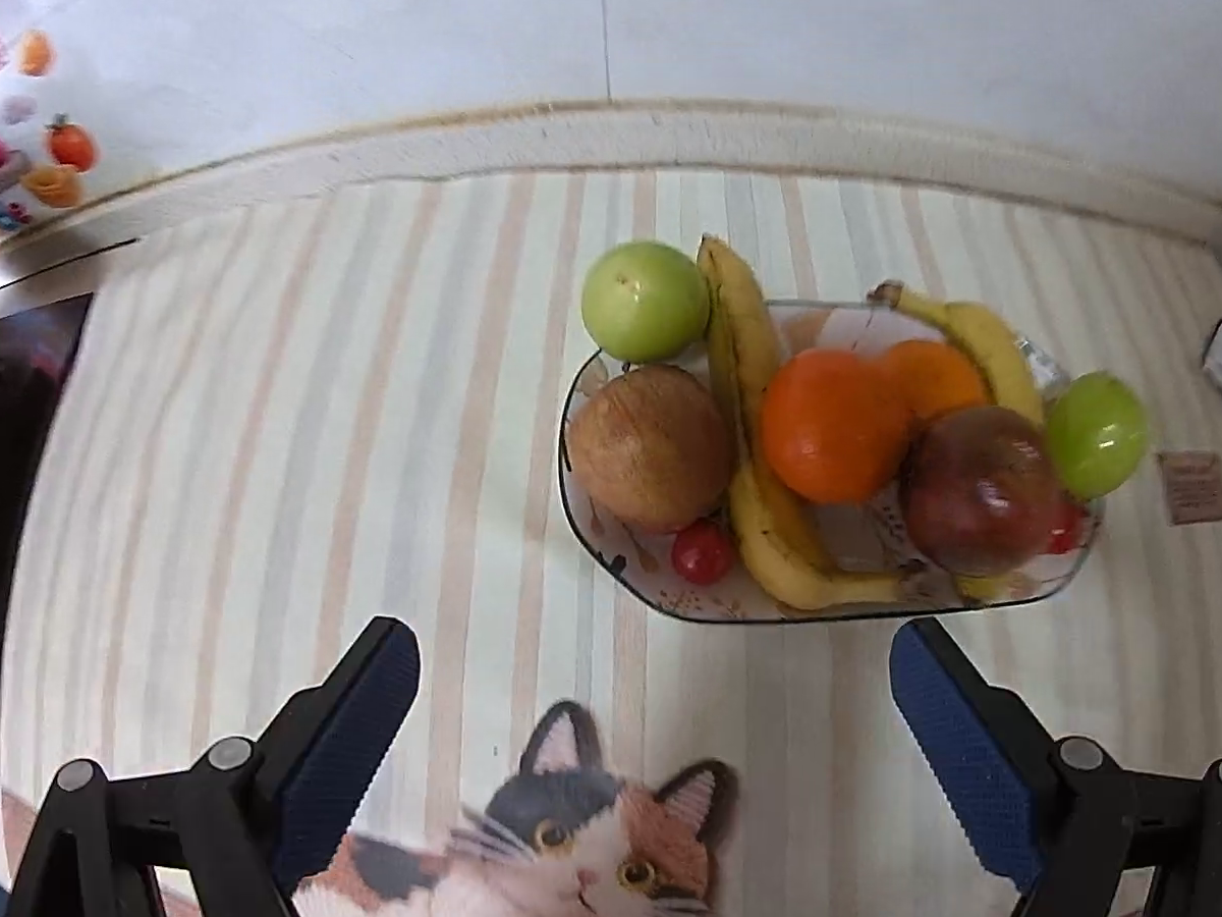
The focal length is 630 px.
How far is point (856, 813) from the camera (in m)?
0.234
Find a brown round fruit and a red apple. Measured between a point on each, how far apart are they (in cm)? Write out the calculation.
Brown round fruit: at (653, 447), depth: about 22.9 cm
Red apple: at (984, 493), depth: about 19.4 cm
Gap in the image plane: about 11.5 cm
Depth gap = 22.9 - 19.4 = 3.5 cm
Distance = sqrt(gap in the image plane^2 + depth gap^2) = sqrt(11.5^2 + 3.5^2) = 12.0 cm
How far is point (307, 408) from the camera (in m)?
0.318
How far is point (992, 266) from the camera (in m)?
0.361
